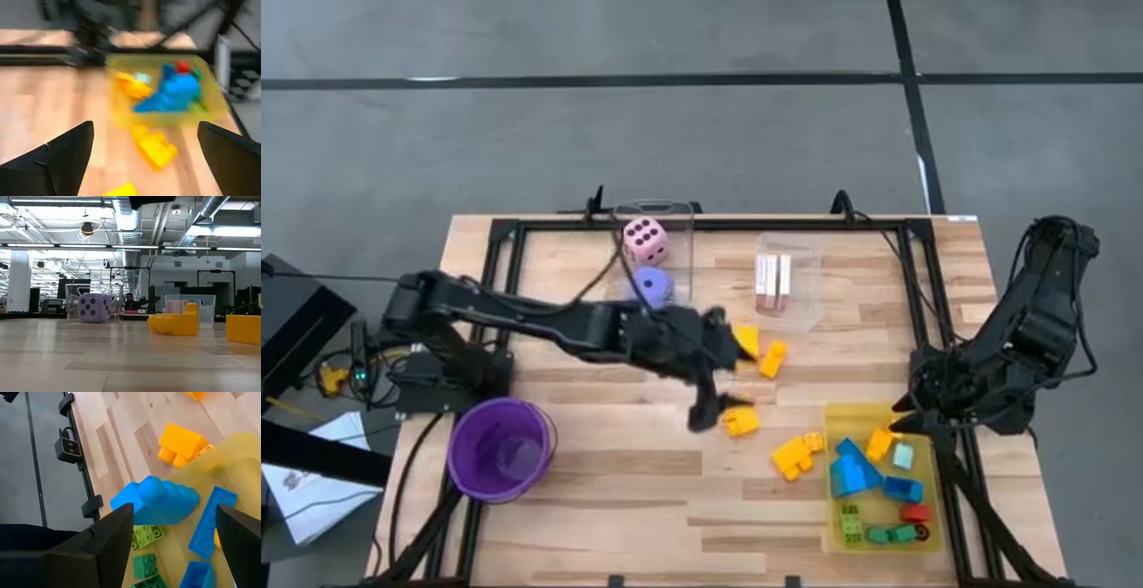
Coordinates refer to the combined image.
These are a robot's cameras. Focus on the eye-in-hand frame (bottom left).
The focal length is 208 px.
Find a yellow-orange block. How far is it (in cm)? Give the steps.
Location: (183, 442)
Opposite edges: (173, 467), (191, 431)
Apparent span = sqrt((191 - 173)^2 + (467 - 431)^2) = 40 px
Actual span ≈ 5.9 cm
Depth = focal length * actual span / apparent span = 208 * 5.9 / 40 = 30.7 cm
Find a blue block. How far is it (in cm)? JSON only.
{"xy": [155, 499], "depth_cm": 21.4}
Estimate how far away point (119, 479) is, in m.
0.407
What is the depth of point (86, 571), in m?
0.052
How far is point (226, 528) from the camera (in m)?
0.092
